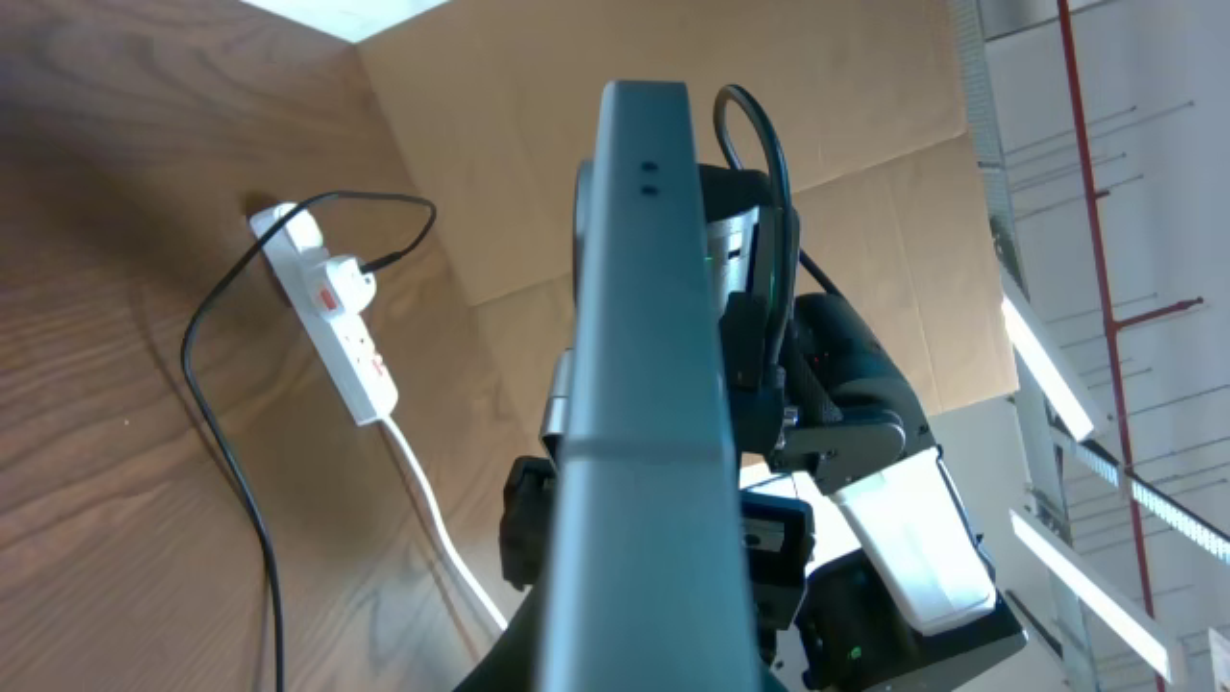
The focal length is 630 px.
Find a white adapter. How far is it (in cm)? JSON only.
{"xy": [331, 289], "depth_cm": 52.0}
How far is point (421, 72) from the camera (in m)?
0.890
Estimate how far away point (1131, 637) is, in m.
2.976
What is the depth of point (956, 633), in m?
0.376
